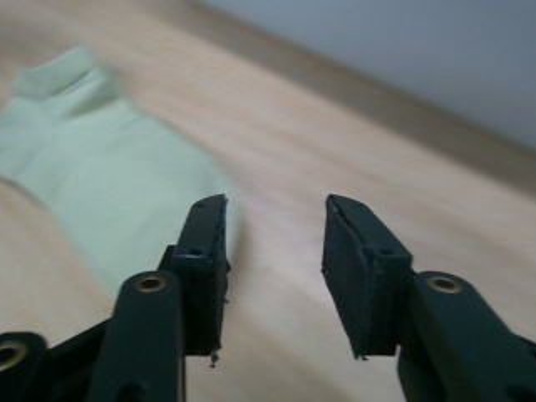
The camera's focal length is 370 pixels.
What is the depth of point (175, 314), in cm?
6.2
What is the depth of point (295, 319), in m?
0.157
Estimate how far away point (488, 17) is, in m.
0.132
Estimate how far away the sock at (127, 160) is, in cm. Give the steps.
Actual size ≈ 8.1 cm
Opposite edges: (62, 228), (163, 123)
Size in the image = √((163 - 62)² + (228 - 123)²) = 146 px
Depth = focal length · actual size / size in the image = 370 · 8.1 / 146 = 20.5 cm
